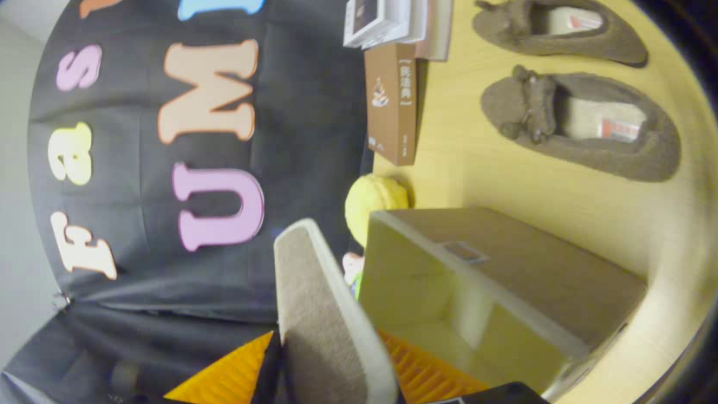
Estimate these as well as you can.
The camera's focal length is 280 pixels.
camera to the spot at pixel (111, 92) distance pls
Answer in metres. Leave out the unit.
0.621
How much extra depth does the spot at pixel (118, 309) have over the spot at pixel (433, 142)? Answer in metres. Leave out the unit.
0.288
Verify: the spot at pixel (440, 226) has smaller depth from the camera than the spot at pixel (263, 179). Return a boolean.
true
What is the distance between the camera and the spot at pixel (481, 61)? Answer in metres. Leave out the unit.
0.345
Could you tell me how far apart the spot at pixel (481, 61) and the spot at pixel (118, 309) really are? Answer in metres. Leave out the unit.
1.468
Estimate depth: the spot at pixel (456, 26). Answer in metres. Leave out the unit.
0.379
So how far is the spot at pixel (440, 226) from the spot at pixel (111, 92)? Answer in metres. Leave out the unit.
1.085
